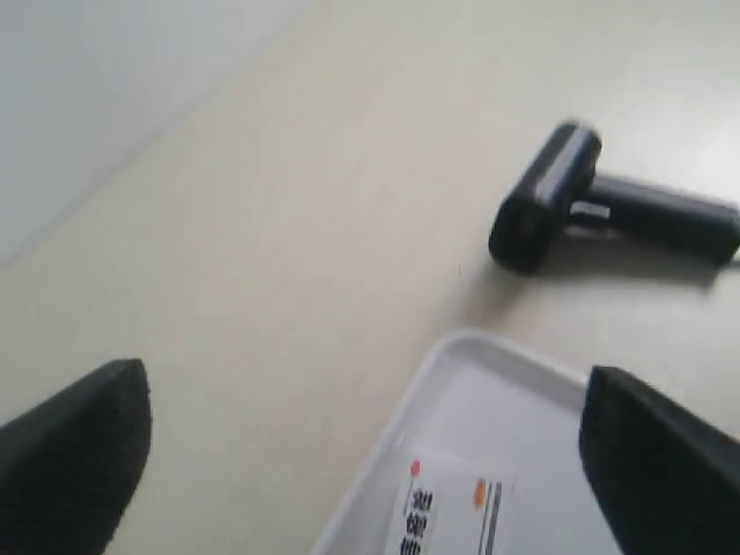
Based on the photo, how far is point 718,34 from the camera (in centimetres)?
55.4

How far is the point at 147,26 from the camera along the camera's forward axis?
505 mm

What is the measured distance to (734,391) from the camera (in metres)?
0.336

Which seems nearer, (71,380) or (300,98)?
(71,380)

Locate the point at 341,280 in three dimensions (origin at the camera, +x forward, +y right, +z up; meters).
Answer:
(0.412, -0.019, -0.021)

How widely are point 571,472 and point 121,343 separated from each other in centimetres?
32.1

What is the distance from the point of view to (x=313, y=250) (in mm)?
433

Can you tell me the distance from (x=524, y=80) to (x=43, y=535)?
0.530 metres

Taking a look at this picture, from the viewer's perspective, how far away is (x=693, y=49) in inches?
21.27

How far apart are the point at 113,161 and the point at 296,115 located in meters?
0.175

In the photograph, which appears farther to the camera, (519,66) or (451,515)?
(519,66)

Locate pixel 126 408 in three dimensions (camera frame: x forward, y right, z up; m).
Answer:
(0.107, -0.045, -0.029)

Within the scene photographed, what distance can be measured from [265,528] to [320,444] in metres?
0.056

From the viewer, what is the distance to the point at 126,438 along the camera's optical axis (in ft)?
0.354

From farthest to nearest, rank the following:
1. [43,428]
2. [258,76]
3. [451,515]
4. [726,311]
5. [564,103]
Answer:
[258,76] → [564,103] → [726,311] → [451,515] → [43,428]

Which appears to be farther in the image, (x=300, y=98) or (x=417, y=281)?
(x=300, y=98)

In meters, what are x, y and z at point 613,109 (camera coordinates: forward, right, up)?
(0.497, 0.212, 0.123)

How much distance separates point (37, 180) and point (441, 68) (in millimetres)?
375

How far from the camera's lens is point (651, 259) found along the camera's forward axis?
39.8 centimetres

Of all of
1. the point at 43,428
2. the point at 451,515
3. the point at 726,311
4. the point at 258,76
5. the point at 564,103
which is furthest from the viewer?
the point at 258,76

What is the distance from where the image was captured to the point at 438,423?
34.2cm

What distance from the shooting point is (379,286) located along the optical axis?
0.405 metres

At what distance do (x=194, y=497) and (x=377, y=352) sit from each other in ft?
0.468
